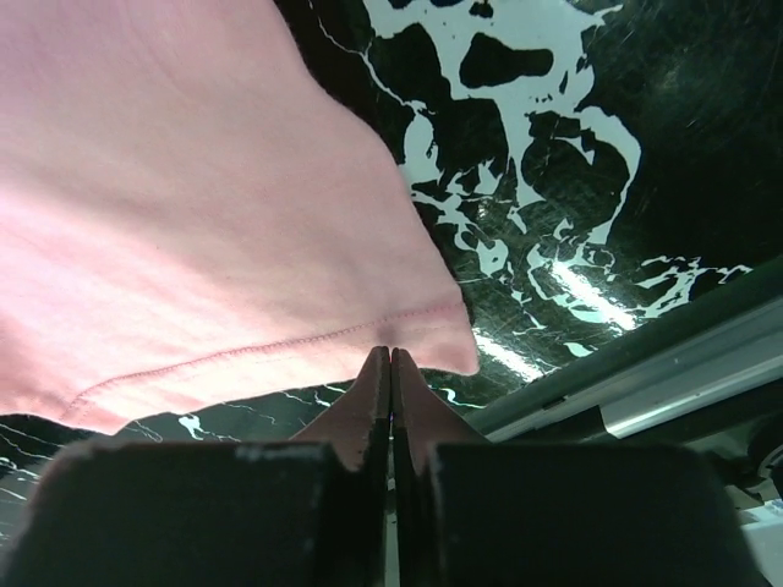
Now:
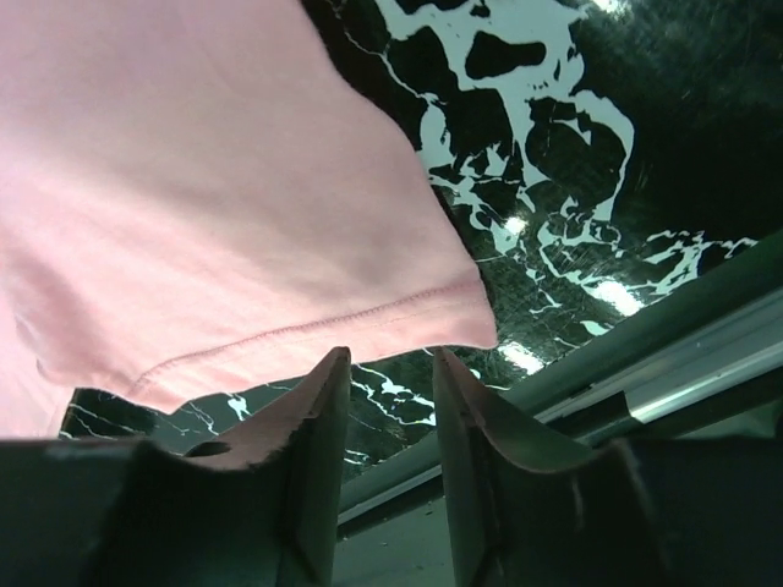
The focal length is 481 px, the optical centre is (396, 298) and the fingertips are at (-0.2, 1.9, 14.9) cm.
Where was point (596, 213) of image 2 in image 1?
[591, 236]
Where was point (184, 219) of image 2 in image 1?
[123, 231]
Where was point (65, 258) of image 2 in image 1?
out of view
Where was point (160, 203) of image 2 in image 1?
[93, 213]
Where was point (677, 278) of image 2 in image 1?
[667, 302]
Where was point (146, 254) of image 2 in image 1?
[78, 269]
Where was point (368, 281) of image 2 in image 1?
[339, 302]
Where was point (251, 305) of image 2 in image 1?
[205, 324]
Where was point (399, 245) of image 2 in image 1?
[375, 264]
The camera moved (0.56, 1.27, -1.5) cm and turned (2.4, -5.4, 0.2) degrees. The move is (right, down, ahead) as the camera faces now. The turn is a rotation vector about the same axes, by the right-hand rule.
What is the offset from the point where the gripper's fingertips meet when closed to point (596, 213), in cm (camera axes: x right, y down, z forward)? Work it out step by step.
In image 1: (591, 236)
Lens distortion: small
Corrected for the turn = (591, 236) rotated by (-2.4, 5.4, -0.2) degrees = (645, 253)
Disparity in x = 645 − 596 = 49 px
Pixels from centre = 645 − 396 = 249 px
Depth = (focal length × move right − pixels from centre × move ahead) ÷ disparity = (481 × 0.56 − 249 × (-1.5)) ÷ 49 = (269.36 − (-373.5)) ÷ 49 = 642.86 ÷ 49 = 13.1 cm
Right of the camera = (x − centre x) × depth ÷ focal length = (596 − 396) × 13.1 ÷ 481 = 5.4 cm
Down from the camera = (y − centre y) × depth ÷ focal length = (213 − 298) × 13.1 ÷ 481 = -2.3 cm
Offset = (right, down, depth) − fingertips = (5.4, -2.3, 13.1) − (-0.2, 1.9, 14.9) = (5.6, -4.2, -1.8) cm
Between the fingers? no
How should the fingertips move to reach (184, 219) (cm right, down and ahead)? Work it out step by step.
In image 1: (123, 231)
Lens distortion: small
Corrected for the turn = (123, 231) rotated by (-2.4, 5.4, -0.2) degrees = (181, 255)
Disparity in y = 255 − 219 = 36 px
Pixels from centre = 255 − 298 = -43 px
Depth = (focal length × move down − pixels from centre × move ahead) ÷ disparity = (481 × 1.27 − (-43) × (-1.5)) ÷ 36 = (610.87 − 64.5) ÷ 36 = 546.37 ÷ 36 = 15.2 cm
Right of the camera = (x − centre x) × depth ÷ focal length = (184 − 396) × 15.2 ÷ 481 = -6.7 cm
Down from the camera = (y − centre y) × depth ÷ focal length = (219 − 298) × 15.2 ÷ 481 = -2.5 cm
Offset = (right, down, depth) − fingertips = (-6.7, -2.5, 15.2) − (-0.2, 1.9, 14.9) = (-6.5, -4.4, 0.3) cm
Between the fingers? no
